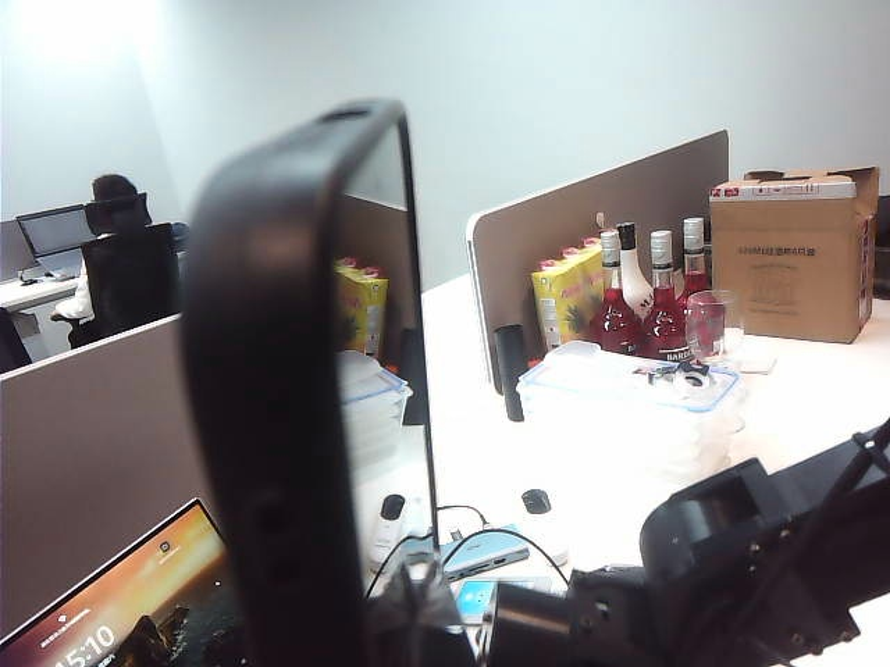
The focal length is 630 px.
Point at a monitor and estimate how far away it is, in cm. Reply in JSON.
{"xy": [57, 229], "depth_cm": 359.7}
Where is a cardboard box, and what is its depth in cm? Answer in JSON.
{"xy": [793, 232], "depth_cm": 114.0}
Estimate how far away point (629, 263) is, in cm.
108.4
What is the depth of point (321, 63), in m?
3.161
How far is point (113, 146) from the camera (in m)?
4.277
